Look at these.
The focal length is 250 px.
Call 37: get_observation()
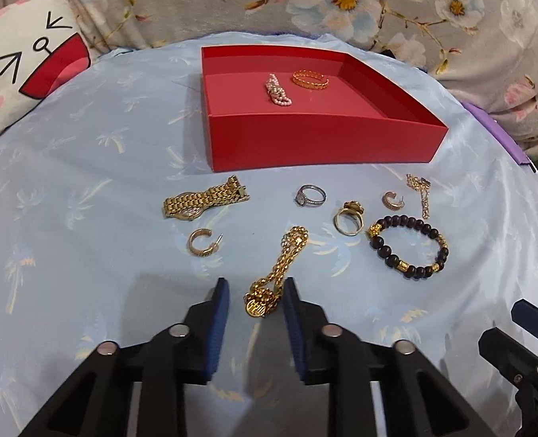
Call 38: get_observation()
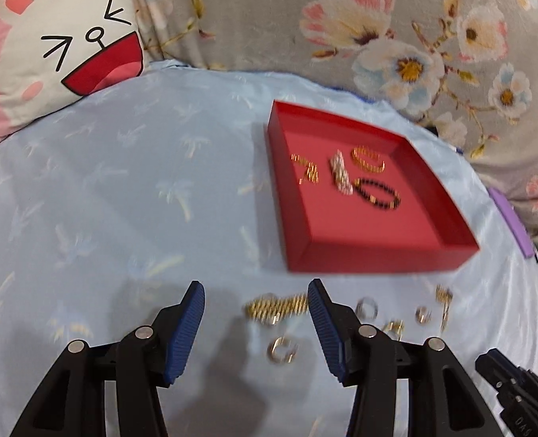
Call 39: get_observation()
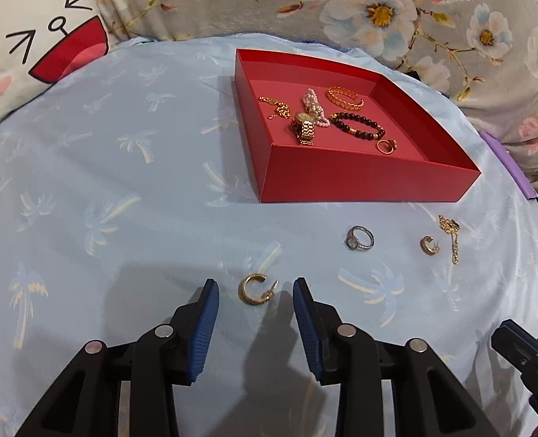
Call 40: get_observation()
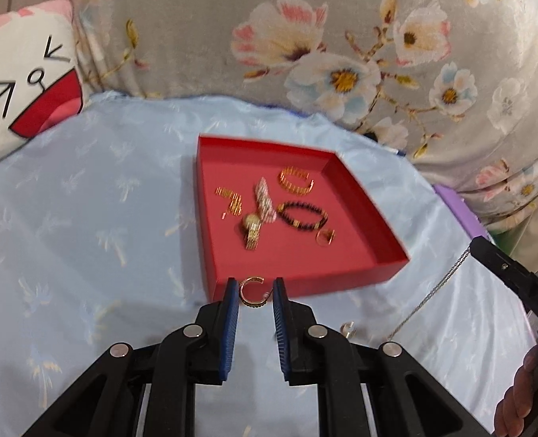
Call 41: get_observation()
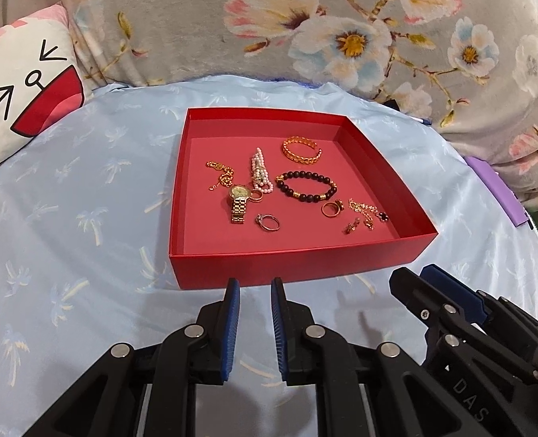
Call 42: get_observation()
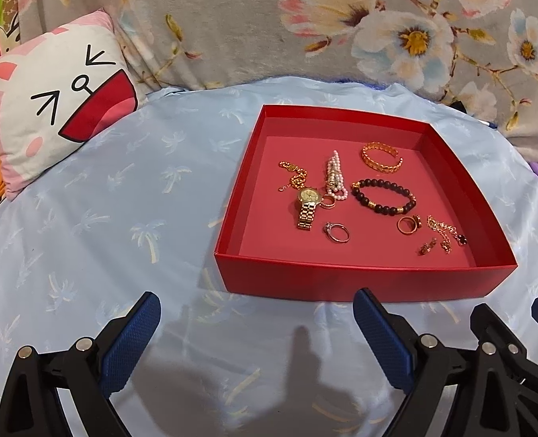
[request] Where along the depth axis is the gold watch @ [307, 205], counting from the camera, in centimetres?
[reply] 21.1 centimetres
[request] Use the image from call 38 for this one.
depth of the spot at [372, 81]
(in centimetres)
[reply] 46.2 centimetres
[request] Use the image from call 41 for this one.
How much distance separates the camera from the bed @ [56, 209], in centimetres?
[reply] 20.5 centimetres
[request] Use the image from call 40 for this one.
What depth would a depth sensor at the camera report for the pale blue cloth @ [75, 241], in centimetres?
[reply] 20.4 centimetres
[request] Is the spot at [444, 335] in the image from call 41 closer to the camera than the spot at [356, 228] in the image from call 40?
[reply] yes
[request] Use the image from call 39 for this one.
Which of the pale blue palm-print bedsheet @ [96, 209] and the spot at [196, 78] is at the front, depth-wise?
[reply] the pale blue palm-print bedsheet @ [96, 209]
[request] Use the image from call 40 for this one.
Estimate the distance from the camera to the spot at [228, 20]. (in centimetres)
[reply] 35.7 centimetres
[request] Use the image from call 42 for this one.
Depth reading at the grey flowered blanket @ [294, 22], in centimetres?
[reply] 34.5 centimetres
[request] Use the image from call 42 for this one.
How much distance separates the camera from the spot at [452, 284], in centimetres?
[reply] 13.7 centimetres
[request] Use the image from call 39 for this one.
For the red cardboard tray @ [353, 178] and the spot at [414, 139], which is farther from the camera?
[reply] the spot at [414, 139]
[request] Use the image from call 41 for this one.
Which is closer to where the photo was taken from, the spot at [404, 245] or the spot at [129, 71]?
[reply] the spot at [404, 245]
